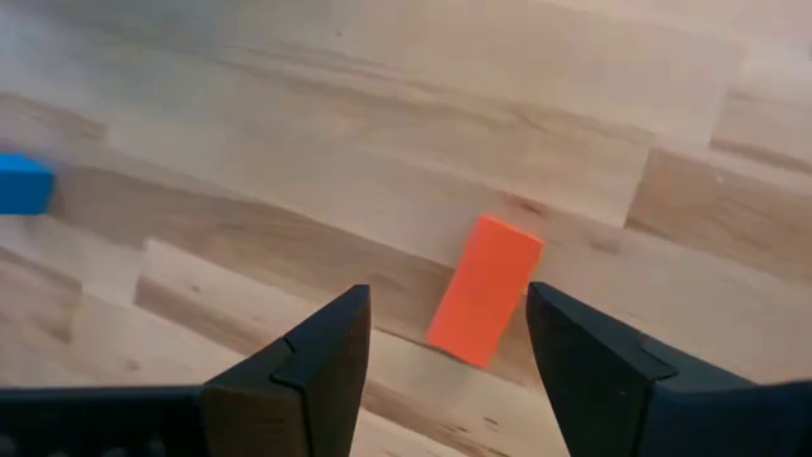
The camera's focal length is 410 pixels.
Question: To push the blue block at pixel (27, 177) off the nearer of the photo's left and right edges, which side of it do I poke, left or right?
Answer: right

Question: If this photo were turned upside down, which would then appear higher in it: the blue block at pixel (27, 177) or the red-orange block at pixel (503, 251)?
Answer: the red-orange block

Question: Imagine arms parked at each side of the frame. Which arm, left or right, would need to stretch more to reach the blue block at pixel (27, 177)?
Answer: right

